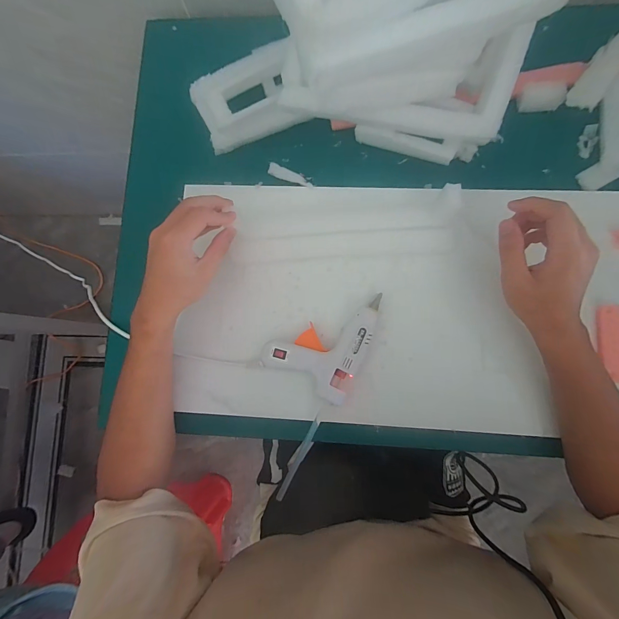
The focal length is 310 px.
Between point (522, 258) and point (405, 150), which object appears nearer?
point (522, 258)

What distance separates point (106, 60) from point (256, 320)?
0.60 metres

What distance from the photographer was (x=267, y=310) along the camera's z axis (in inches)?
15.72

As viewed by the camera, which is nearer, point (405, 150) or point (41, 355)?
point (405, 150)

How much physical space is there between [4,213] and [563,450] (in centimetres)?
165.5

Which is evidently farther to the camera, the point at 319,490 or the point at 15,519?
the point at 15,519

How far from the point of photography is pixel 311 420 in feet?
1.20

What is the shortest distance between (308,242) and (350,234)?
0.179 ft

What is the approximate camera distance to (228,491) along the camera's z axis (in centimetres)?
107.4

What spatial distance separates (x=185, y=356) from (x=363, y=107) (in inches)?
13.79

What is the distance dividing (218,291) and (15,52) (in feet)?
2.12

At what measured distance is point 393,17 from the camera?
0.25 m

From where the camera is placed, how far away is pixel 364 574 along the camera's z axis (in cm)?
29.7

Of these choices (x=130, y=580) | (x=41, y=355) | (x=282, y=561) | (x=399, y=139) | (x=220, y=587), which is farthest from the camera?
(x=41, y=355)

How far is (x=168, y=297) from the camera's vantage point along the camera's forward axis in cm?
32.4

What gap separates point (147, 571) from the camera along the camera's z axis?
0.906ft

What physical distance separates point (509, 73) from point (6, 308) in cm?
180.4

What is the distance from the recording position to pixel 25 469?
1.11 m

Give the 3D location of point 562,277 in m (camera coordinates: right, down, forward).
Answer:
(0.224, -0.028, 0.277)

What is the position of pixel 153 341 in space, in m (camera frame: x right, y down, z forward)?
(-0.164, 0.034, 0.330)

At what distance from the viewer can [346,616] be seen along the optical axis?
24.9 cm

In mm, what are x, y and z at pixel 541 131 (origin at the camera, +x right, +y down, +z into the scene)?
(305, -234, 410)

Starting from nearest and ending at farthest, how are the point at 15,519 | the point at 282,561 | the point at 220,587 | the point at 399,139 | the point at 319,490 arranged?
1. the point at 220,587
2. the point at 282,561
3. the point at 399,139
4. the point at 319,490
5. the point at 15,519
